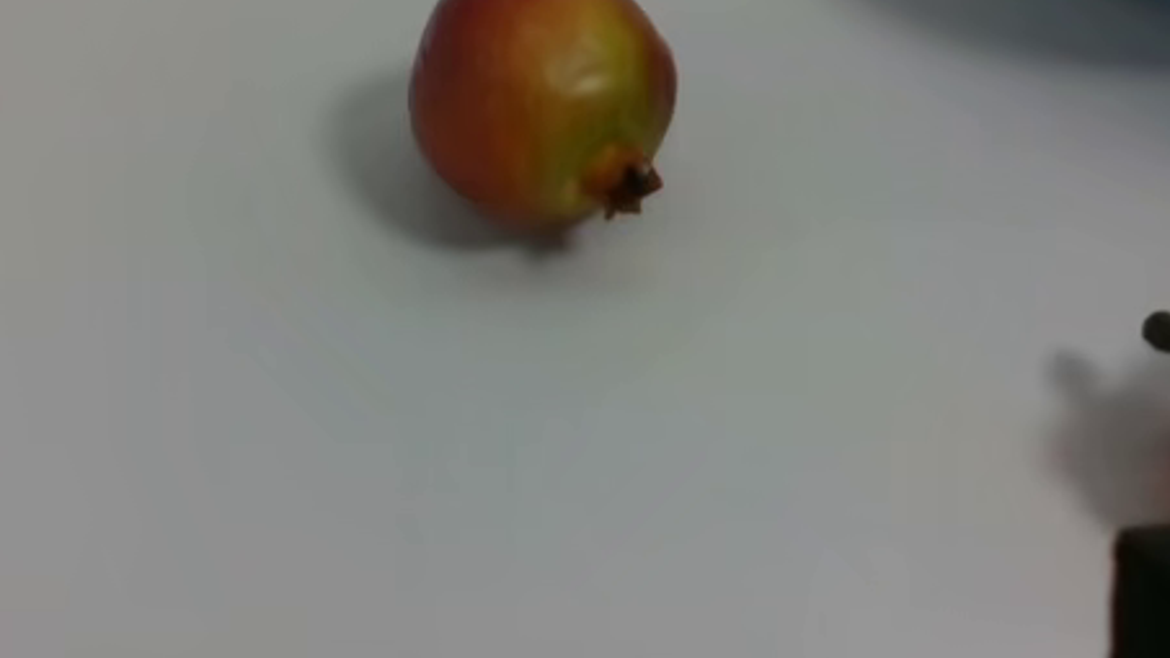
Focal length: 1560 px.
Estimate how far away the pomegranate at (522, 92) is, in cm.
37.8
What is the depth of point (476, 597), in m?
0.35
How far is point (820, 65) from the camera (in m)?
0.46
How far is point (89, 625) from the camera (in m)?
0.35
